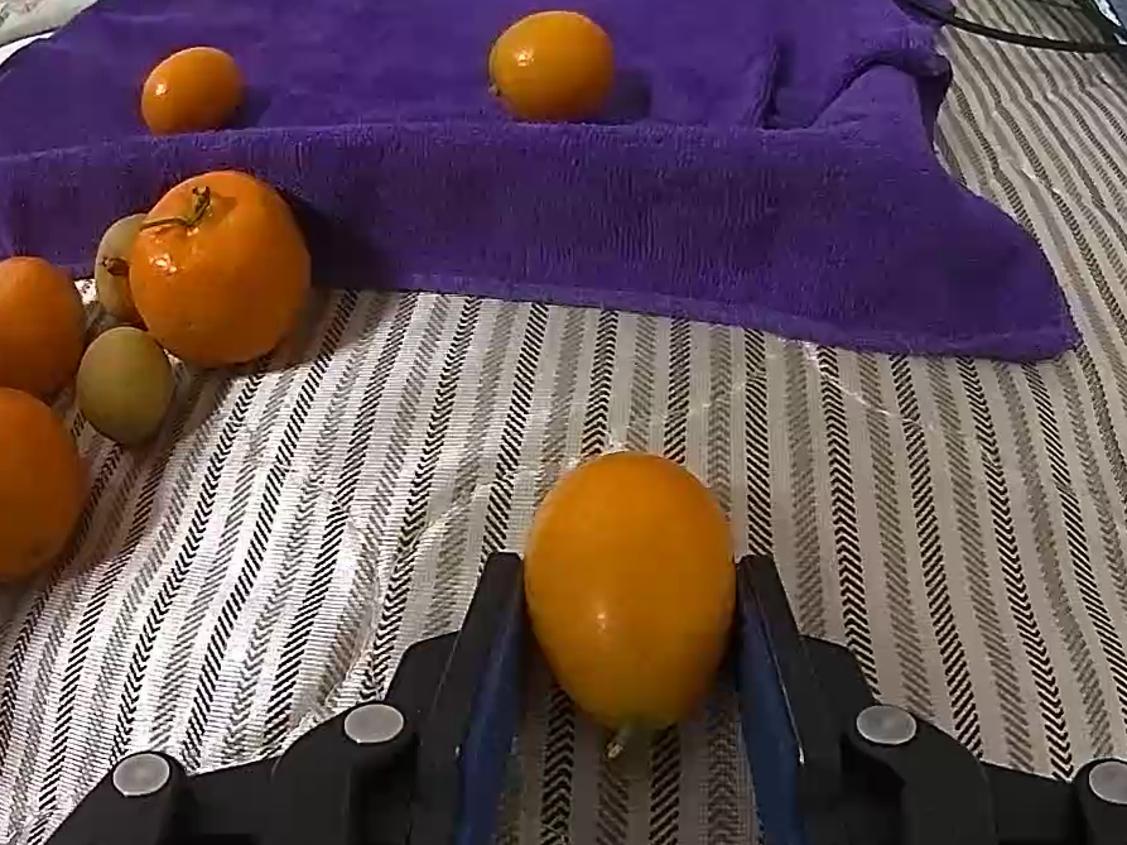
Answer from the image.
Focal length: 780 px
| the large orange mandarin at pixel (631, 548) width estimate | 2.9 centimetres. |
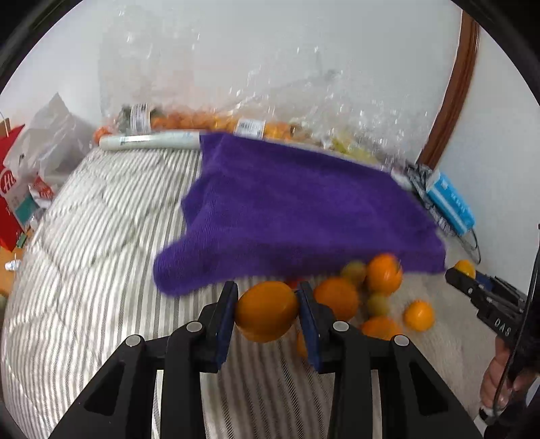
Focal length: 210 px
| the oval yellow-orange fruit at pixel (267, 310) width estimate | 3.5 centimetres. |
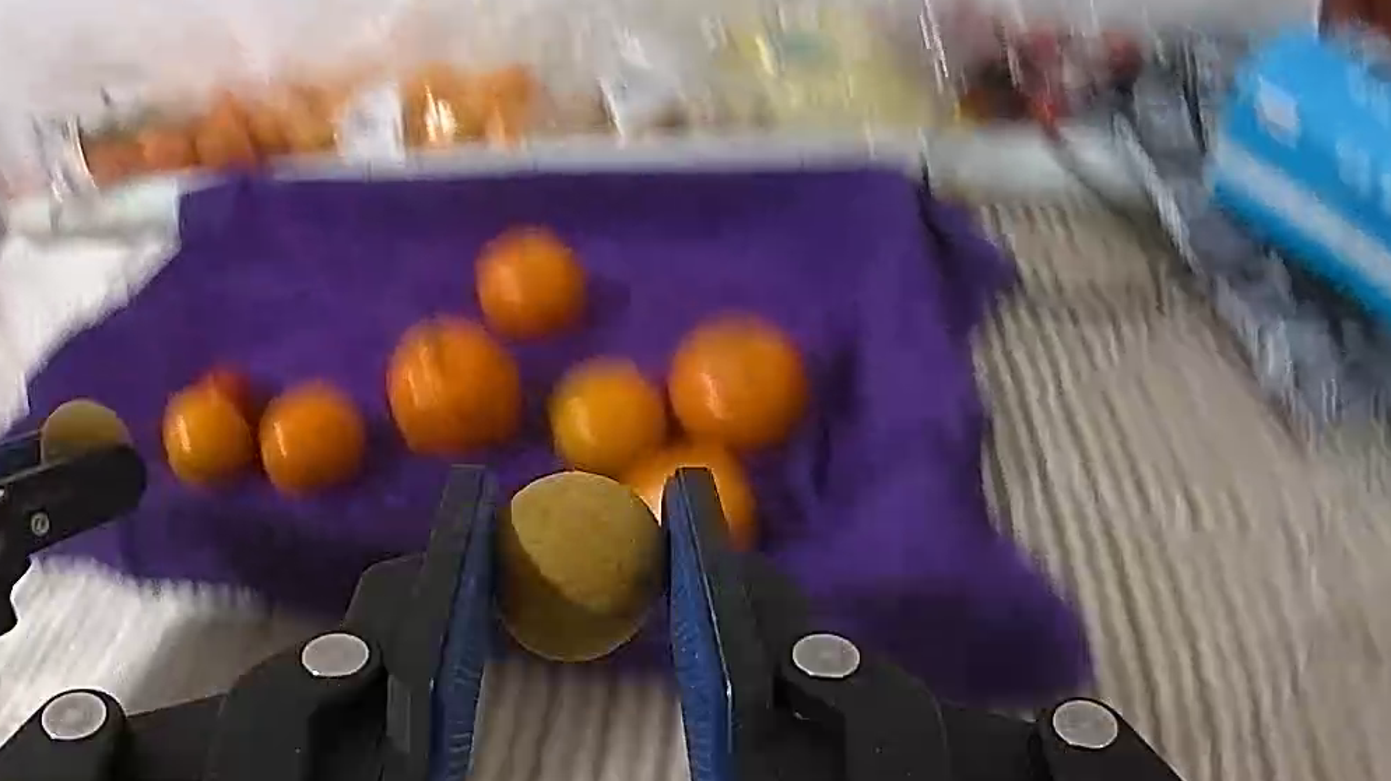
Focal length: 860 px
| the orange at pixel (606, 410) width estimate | 3.4 centimetres. |
